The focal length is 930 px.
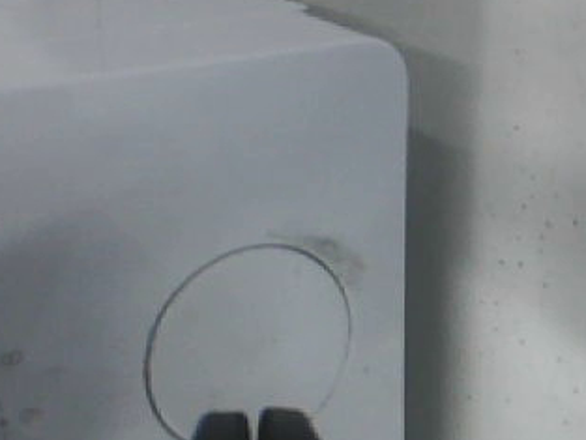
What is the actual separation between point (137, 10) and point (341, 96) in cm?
5.3

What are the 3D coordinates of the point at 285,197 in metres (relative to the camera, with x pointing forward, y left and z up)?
(0.141, 0.001, 0.003)

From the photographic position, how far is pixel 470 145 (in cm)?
16.3

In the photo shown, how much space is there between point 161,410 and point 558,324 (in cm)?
6.4

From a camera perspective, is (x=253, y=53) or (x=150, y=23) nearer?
(x=253, y=53)

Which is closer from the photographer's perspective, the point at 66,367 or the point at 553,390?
the point at 66,367

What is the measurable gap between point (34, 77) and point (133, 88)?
13 millimetres

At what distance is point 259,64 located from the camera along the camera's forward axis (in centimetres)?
13.4

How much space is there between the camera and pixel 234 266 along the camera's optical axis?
140 mm

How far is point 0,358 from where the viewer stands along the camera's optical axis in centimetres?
12.7

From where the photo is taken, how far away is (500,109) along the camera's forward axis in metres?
0.15

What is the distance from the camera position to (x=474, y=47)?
15.8 cm

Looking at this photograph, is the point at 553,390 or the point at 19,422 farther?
the point at 553,390

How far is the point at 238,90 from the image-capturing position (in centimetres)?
13.3

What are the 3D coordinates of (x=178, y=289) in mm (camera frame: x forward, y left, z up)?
(137, 17, -10)

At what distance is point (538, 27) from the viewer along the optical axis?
0.14m

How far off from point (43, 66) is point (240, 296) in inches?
1.75

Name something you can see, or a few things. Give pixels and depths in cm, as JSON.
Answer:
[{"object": "flush round button", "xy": [248, 330], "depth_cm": 14.4}]
